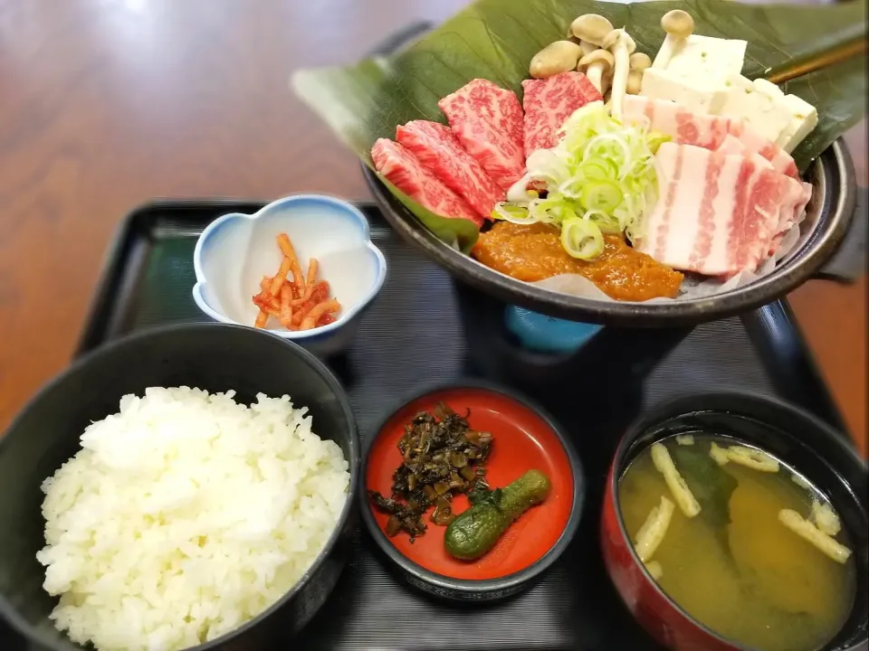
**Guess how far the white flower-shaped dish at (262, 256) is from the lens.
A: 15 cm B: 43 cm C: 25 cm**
B

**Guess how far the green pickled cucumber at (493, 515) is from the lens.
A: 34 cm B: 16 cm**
A

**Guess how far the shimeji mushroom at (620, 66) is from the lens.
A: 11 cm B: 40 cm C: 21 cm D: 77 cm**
B

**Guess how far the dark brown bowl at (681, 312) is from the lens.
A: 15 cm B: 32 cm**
B

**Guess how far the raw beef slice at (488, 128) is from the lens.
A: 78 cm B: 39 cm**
B

